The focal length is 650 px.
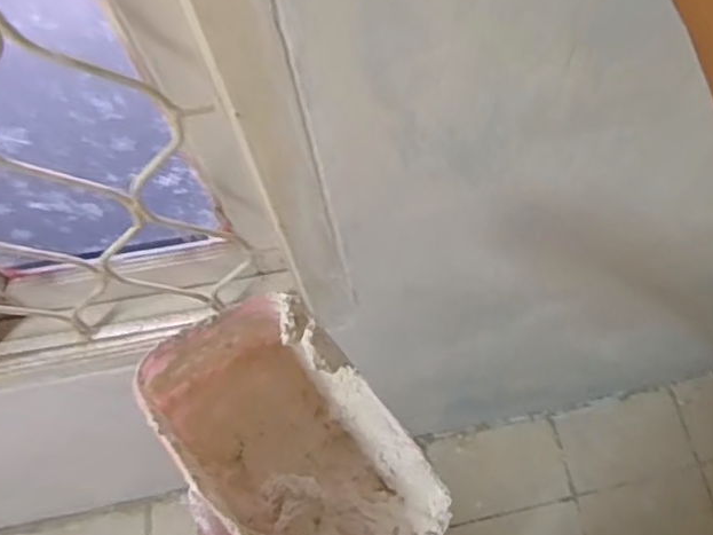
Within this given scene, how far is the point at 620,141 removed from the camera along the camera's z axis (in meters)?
0.574

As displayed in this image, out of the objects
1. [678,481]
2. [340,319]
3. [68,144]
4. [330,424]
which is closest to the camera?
[330,424]

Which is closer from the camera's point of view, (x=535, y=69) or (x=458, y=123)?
(x=535, y=69)

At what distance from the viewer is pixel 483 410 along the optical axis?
1.377 meters

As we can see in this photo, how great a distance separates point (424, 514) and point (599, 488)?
1.132 meters

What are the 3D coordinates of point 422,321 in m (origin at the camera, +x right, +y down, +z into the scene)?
(0.093, 0.072, 0.870)

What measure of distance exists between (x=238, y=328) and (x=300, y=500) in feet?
0.378

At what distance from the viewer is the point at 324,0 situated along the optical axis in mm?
404

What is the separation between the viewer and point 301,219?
2.014 ft

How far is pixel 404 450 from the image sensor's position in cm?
40.3

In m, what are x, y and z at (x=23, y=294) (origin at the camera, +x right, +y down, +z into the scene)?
(-0.359, 0.030, 0.805)

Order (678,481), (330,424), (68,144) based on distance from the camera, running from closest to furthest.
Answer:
(330,424) < (68,144) < (678,481)

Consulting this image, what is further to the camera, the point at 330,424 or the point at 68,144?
the point at 68,144

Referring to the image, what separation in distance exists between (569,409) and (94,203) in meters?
1.115

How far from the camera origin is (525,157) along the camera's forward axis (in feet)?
1.884

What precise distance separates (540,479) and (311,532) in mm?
1079

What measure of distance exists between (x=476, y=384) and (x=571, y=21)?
854 millimetres

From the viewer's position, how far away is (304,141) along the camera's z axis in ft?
1.702

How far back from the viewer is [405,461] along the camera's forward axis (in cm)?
40.5

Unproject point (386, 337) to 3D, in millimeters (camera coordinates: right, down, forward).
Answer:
(45, 94, 887)

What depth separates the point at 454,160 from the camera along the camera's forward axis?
56.8 cm

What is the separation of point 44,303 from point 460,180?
508 mm

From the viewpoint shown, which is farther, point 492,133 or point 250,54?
point 492,133
